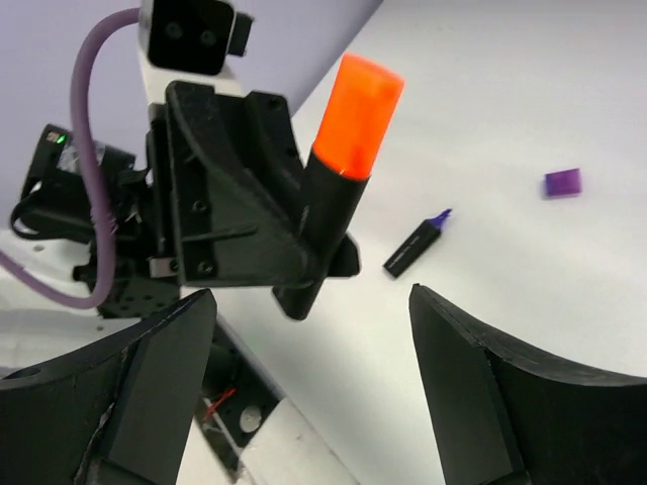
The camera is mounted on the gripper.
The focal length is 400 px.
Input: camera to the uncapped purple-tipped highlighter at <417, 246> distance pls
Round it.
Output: Approximately 44 cm
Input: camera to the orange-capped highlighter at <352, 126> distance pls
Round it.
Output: Approximately 13 cm
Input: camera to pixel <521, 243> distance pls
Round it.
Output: Approximately 40 cm
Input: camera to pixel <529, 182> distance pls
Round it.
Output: Approximately 42 cm
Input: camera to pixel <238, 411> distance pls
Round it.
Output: Approximately 48 cm
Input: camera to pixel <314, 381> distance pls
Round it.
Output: Approximately 45 cm
